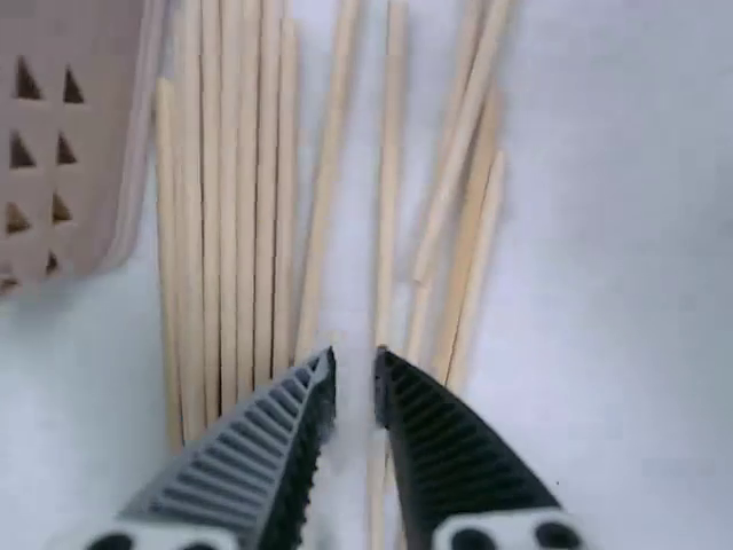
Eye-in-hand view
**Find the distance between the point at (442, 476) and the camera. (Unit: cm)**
I'd estimate 9.3 cm.

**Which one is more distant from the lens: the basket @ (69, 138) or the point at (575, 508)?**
I think the point at (575, 508).

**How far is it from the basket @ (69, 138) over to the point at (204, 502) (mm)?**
~96 mm

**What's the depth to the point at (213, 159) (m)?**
Maybe 0.162 m.

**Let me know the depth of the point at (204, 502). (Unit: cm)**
It's 8.5 cm away.

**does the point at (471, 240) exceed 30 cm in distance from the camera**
no

